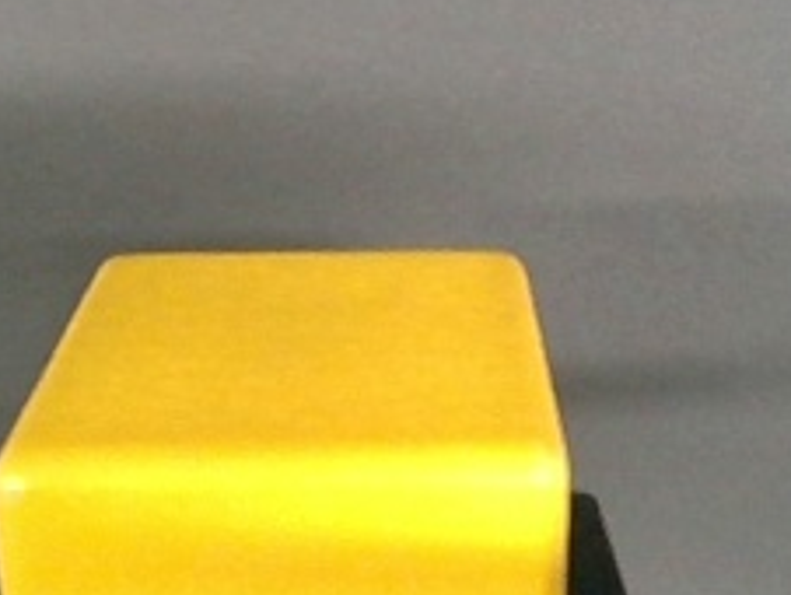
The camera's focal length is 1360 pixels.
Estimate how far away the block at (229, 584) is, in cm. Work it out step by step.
Physical span ≈ 4.8 cm
Edges: (1, 584), (565, 584)
Apparent span = 565 − 1 = 564 px
Depth = focal length × physical span / apparent span = 1360 × 4.8 / 564 = 11.6 cm
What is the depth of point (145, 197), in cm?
23.5
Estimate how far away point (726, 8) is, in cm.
23.1
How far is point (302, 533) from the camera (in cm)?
11.3
